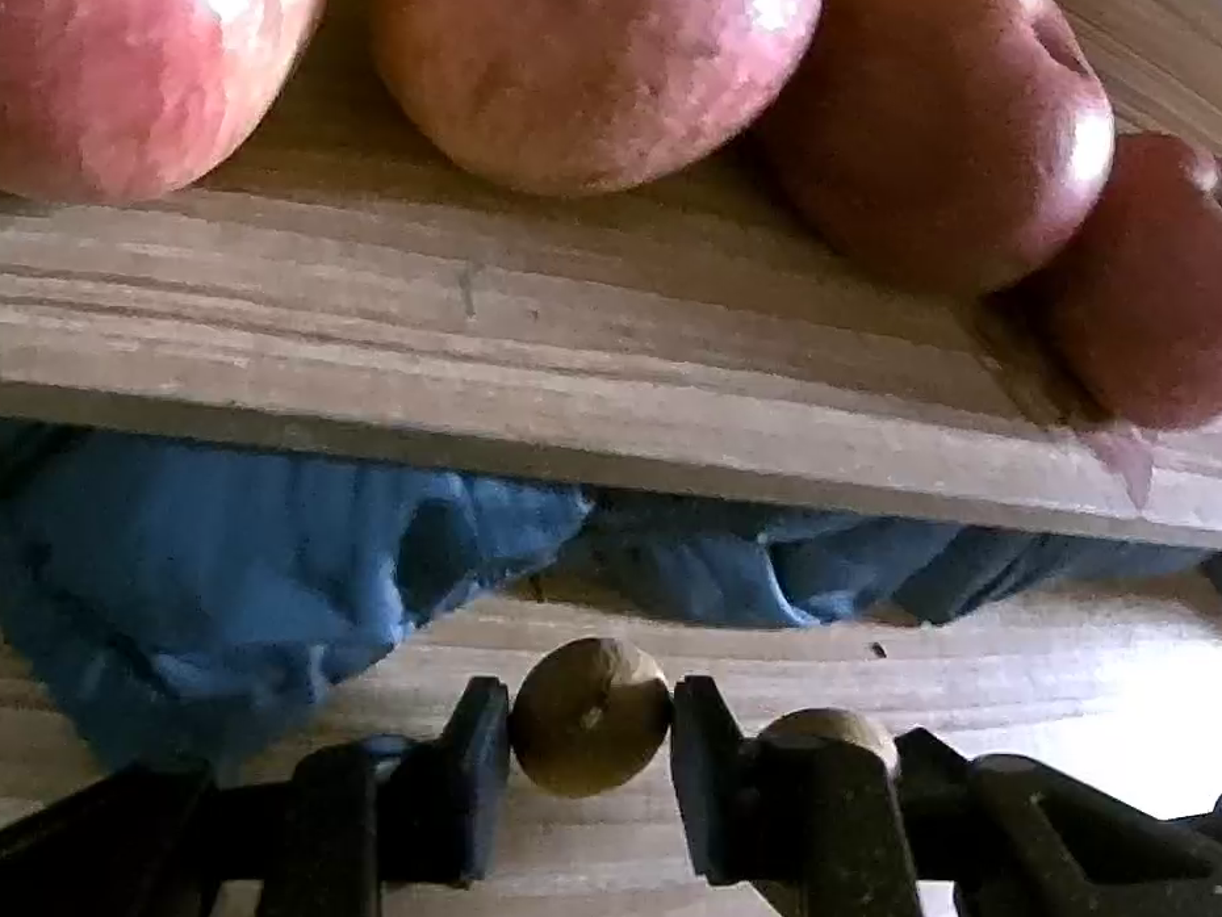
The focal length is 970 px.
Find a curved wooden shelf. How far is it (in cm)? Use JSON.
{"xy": [450, 346], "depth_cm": 13.5}
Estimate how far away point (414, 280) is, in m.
0.137
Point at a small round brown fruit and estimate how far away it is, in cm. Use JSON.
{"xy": [590, 716], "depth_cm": 14.0}
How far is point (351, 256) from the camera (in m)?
0.134
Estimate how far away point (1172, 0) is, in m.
0.180
